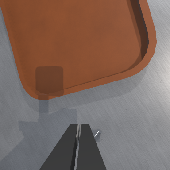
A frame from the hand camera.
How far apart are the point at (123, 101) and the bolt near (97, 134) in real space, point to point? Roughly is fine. 0.06 meters
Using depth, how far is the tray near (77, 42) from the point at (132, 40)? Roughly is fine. 0.07 meters
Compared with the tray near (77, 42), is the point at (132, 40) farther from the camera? No
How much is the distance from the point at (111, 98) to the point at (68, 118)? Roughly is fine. 0.07 meters
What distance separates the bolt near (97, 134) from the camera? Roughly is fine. 0.17 meters
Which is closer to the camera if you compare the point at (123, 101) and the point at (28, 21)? The point at (123, 101)
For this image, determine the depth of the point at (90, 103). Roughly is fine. 0.18 meters
